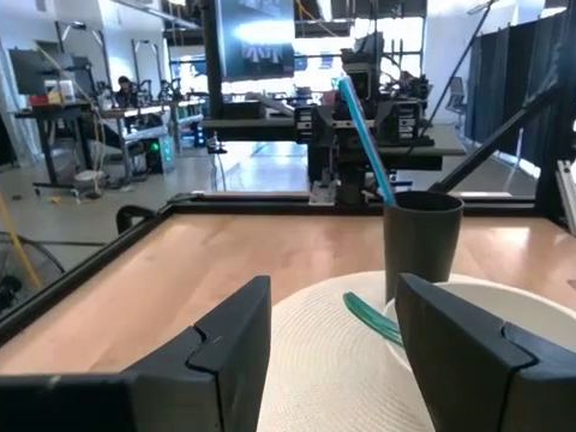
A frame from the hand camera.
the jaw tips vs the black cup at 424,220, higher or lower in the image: Lower
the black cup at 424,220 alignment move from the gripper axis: Right 107 mm and down 66 mm
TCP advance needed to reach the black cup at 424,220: 237 mm
